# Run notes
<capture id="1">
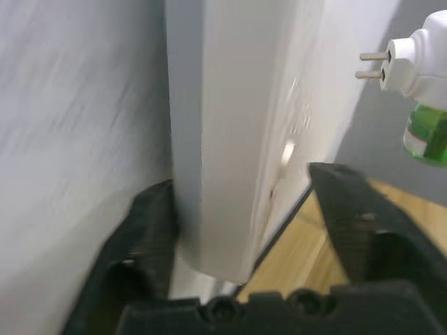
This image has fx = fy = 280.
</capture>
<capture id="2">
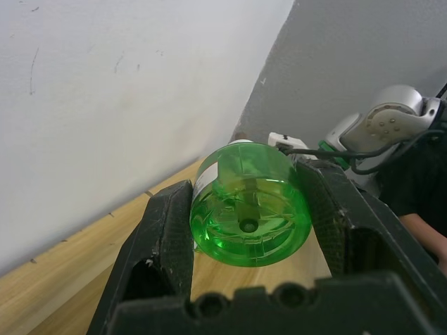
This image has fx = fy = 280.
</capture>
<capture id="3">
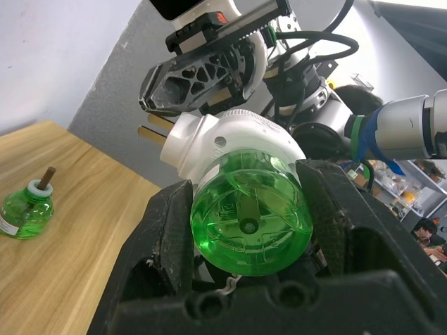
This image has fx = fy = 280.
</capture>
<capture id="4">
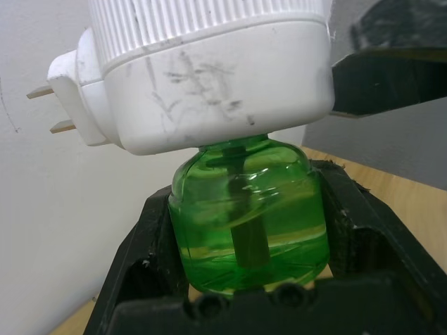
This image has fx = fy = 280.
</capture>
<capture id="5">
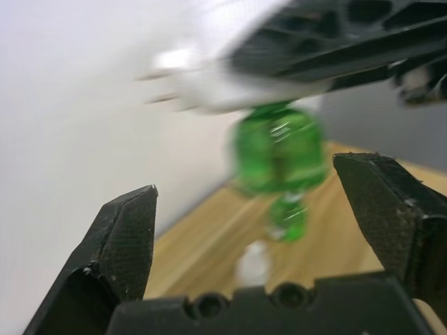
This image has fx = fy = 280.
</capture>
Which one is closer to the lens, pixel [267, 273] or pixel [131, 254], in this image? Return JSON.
{"value": "pixel [131, 254]"}
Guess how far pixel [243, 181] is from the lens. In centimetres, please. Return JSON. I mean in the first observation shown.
{"value_cm": 7.7}
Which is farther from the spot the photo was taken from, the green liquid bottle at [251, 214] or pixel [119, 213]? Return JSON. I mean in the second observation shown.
{"value": "pixel [119, 213]"}
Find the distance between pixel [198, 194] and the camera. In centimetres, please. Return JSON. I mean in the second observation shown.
{"value_cm": 9.7}
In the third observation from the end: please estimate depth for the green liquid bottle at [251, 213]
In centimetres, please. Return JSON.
{"value_cm": 9.7}
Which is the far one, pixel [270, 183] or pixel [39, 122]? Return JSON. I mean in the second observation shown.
{"value": "pixel [39, 122]"}
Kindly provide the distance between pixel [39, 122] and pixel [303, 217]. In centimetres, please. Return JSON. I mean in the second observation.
{"value_cm": 19.1}
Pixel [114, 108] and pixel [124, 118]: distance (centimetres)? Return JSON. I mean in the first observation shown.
{"value_cm": 0.5}
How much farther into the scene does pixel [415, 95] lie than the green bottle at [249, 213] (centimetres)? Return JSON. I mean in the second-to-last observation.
{"value_cm": 3.1}
